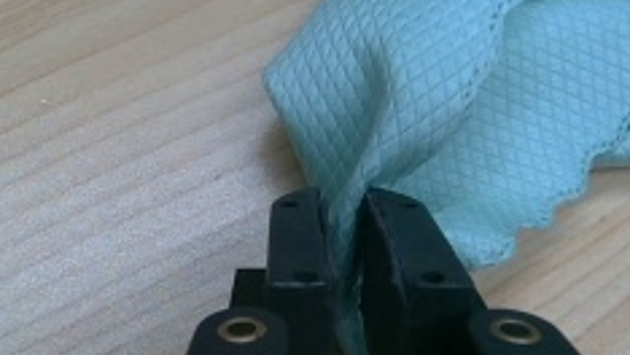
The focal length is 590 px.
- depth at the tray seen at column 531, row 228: tray not visible
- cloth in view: true
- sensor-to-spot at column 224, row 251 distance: 120 millimetres
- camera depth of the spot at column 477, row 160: 106 millimetres
